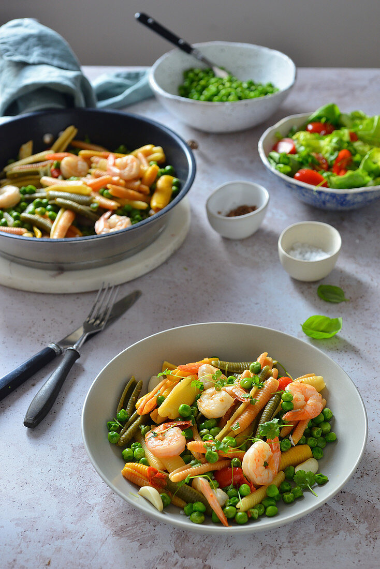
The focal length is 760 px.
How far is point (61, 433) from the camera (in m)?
0.626
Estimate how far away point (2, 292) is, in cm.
76.2
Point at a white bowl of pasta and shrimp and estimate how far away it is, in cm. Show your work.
Location: (222, 438)
Endpoints: (81, 420), (366, 431)
Size in the image = √((366 - 81)² + (431 - 420)²) = 285 px
Physical size ≈ 21.9 cm
Distance = focal length × physical size / size in the image = 760 × 21.9 / 285 = 58.4 cm
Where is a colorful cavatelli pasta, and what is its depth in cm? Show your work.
Location: (223, 437)
Endpoints: (108, 437), (334, 436)
Size in the image = √((334 - 108)² + (437 - 436)²) = 226 px
Physical size ≈ 17.1 cm
Distance = focal length × physical size / size in the image = 760 × 17.1 / 226 = 57.5 cm
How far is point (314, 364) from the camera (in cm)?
62.1
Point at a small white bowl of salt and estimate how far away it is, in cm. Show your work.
Location: (309, 250)
Endpoints: (281, 263), (339, 234)
Size in the image = √((339 - 281)² + (263 - 234)²) = 65 px
Physical size ≈ 6.6 cm
Distance = focal length × physical size / size in the image = 760 × 6.6 / 65 = 77.2 cm
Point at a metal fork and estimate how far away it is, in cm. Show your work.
Location: (71, 357)
Endpoints: (27, 426), (114, 286)
Size in the image = √((114 - 27)² + (426 - 286)²) = 165 px
Physical size ≈ 14.4 cm
Distance = focal length × physical size / size in the image = 760 × 14.4 / 165 = 66.3 cm
